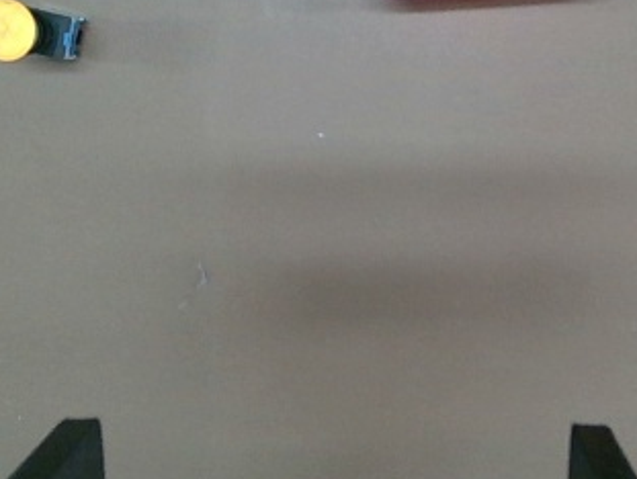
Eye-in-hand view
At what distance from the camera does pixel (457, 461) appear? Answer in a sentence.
The z-distance from the camera to pixel (457, 461) is 25.1 inches.

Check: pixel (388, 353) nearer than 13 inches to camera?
No.

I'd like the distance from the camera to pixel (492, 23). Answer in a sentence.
Pixel (492, 23) is at a depth of 21.5 inches.

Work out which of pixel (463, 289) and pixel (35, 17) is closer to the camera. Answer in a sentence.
Of pixel (463, 289) and pixel (35, 17), the camera is closer to pixel (35, 17).

